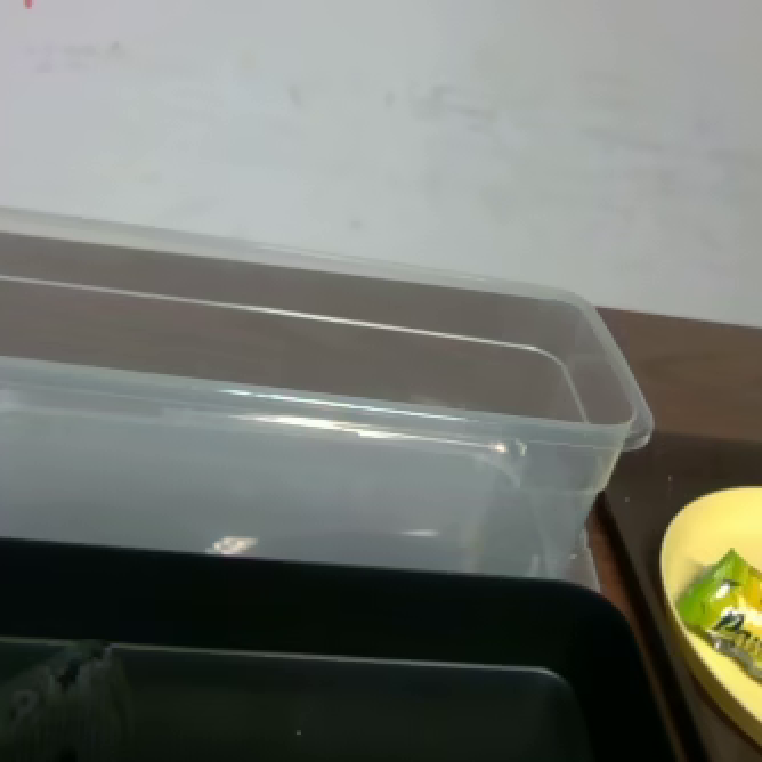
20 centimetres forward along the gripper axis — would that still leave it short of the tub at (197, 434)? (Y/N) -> N.
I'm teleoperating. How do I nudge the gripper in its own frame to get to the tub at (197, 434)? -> Left 9.2 centimetres, down 5.4 centimetres and forward 16.7 centimetres.
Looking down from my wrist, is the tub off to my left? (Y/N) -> Y.
